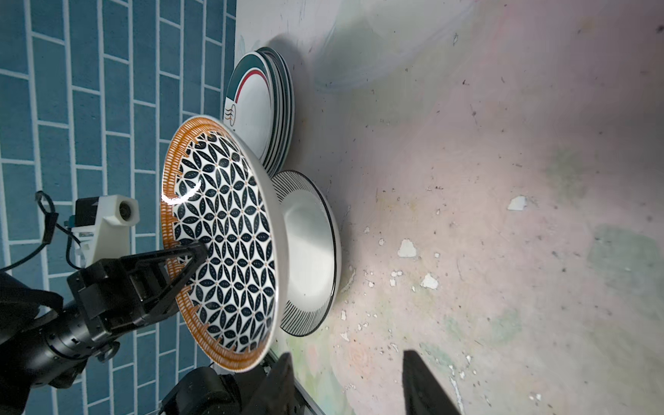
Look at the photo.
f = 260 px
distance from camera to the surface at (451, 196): 21.5 centimeters
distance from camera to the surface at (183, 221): 28.7 centimeters
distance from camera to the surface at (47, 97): 45.2 centimeters
